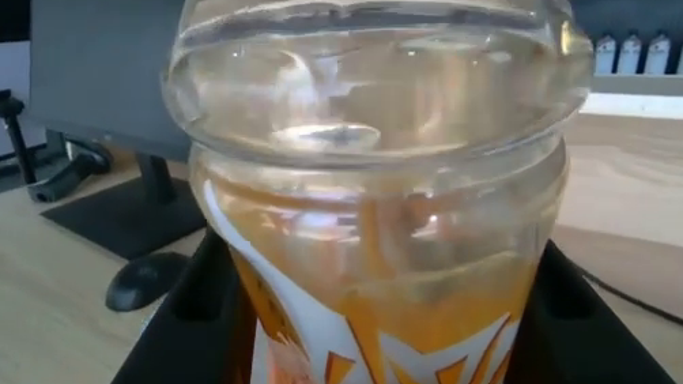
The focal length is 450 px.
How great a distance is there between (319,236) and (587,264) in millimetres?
471

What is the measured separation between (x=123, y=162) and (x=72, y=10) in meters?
0.276

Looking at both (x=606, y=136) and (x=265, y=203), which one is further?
(x=606, y=136)

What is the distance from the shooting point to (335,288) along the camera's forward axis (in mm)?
74

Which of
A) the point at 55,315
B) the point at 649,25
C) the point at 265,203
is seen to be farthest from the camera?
the point at 649,25

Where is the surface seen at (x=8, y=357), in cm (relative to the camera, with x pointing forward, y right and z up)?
(36.3, -27.6, -13.7)

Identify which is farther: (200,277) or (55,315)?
(55,315)

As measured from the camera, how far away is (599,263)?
18.21 inches

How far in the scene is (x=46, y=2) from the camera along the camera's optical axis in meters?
0.665

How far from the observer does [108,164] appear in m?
0.762

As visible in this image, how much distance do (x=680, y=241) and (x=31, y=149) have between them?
1.250m

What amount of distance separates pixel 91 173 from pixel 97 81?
0.239m

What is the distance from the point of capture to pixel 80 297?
17.39 inches

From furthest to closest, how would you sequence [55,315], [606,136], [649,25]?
[649,25] > [606,136] > [55,315]

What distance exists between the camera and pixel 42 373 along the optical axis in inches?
13.54

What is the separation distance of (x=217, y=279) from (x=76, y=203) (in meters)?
0.657

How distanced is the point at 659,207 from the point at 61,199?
2.633 ft

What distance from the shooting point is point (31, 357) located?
363mm

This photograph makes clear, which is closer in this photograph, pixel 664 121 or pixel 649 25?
pixel 664 121

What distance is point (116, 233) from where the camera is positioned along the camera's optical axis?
0.555 metres

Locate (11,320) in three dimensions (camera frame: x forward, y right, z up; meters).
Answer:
(0.409, -0.308, -0.120)

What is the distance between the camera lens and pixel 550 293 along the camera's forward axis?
8.8 cm

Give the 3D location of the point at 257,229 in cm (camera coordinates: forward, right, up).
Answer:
(7.6, -1.4, -0.6)
